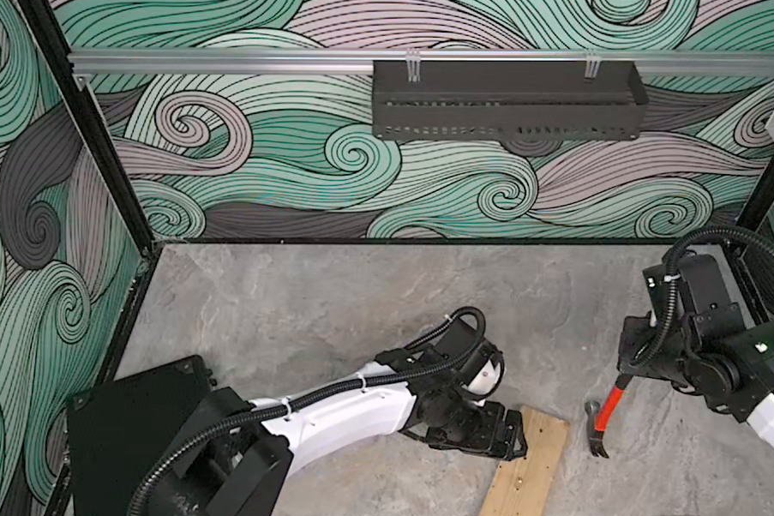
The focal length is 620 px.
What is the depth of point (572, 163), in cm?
115.1
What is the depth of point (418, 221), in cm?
125.0
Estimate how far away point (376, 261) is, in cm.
121.2
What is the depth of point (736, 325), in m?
0.570
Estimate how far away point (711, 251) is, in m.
1.223
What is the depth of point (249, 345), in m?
1.080
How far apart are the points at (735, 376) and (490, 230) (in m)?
0.771
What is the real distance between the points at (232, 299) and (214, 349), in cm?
11.4
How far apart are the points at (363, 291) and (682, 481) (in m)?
0.612
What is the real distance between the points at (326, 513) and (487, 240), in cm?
63.7
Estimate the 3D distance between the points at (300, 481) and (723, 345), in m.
0.623
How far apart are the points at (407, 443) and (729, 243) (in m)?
0.794
